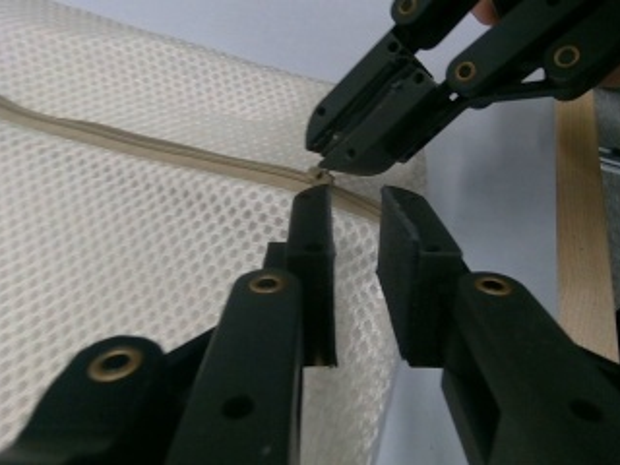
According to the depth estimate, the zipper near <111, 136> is 15.7cm from the camera.
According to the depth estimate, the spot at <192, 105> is 17.2cm from the camera.
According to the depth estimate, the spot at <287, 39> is 22.0cm from the camera.
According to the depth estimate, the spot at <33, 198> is 14.0cm from the camera.
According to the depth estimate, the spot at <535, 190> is 17.5cm from the camera.
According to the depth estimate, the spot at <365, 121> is 11.8cm from the camera.
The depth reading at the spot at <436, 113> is 11.6cm.
